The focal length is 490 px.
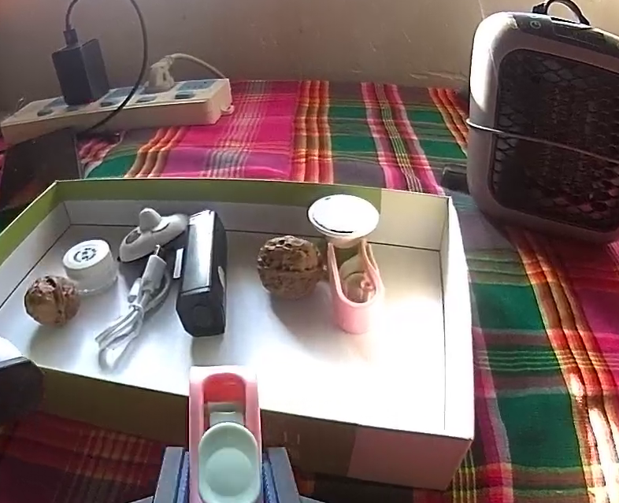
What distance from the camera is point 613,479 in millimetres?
155

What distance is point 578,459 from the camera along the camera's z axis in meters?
0.164

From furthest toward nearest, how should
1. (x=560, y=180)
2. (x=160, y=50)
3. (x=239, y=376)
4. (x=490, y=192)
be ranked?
(x=160, y=50) → (x=490, y=192) → (x=560, y=180) → (x=239, y=376)

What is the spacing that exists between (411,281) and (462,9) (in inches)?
16.68

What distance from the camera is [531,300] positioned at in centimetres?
24.2

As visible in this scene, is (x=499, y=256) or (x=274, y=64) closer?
(x=499, y=256)

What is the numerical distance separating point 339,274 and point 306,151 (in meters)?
0.179

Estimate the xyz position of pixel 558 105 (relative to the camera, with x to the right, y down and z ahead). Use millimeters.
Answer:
(143, -87, 241)

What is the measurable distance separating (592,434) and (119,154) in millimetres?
392

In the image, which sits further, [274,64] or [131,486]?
[274,64]

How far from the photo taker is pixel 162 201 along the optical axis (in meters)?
0.279

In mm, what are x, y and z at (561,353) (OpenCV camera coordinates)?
(124, 43, 209)

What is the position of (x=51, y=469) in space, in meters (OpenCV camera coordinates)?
(-0.101, 0.084, 0.157)

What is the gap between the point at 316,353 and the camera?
208 millimetres

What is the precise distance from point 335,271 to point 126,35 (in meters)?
0.502

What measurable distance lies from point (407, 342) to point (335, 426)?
8.1 centimetres

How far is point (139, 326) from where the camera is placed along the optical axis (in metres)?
0.219

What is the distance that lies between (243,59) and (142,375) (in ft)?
1.555

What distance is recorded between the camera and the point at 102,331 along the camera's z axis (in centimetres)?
20.8

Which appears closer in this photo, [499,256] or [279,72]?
[499,256]

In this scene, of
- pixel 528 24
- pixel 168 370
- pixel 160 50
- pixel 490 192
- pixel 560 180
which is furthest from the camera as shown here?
pixel 160 50

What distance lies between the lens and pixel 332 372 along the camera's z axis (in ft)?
0.657

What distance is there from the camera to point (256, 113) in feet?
1.518
